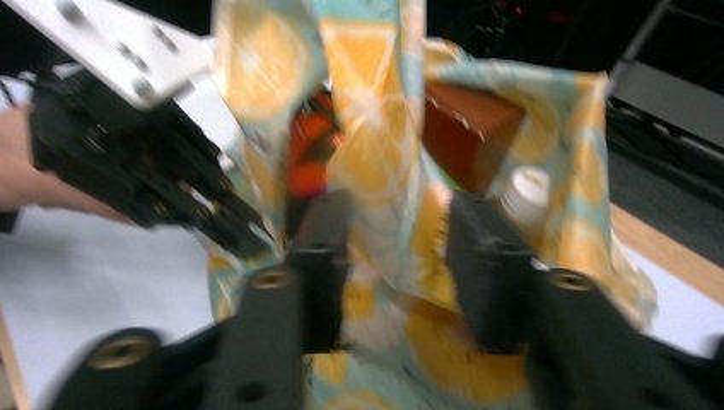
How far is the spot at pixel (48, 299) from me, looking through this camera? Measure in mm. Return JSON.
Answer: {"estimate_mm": 297}
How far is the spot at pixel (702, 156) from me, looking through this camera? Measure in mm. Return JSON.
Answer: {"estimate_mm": 1685}
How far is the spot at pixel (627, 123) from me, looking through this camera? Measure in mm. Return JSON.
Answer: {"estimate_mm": 1811}
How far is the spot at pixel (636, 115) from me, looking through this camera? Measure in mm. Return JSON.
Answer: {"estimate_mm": 1853}
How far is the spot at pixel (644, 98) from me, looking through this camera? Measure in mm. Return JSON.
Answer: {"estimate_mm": 1433}
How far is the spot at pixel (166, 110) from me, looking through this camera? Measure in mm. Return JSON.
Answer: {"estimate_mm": 216}
